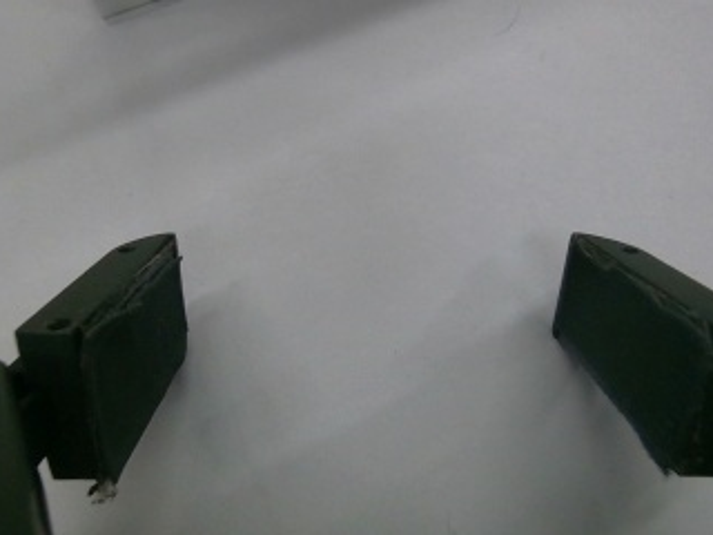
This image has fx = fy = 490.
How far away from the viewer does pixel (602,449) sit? It's about 99 millimeters away.
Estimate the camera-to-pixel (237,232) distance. It's roughly 119 millimeters from the lens.
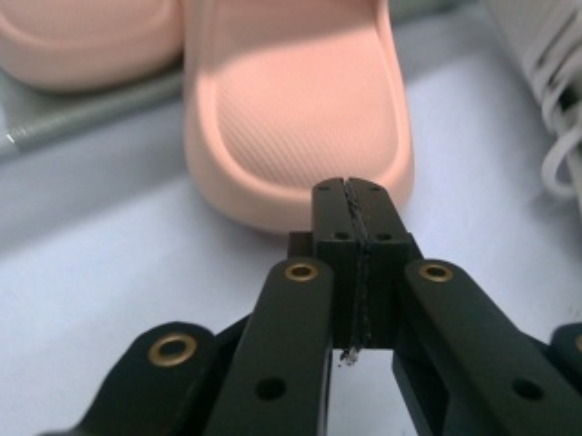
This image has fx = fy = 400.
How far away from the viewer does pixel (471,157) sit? It's about 189 millimeters away.
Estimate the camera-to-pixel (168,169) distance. It's roughly 175 millimeters from the lens.
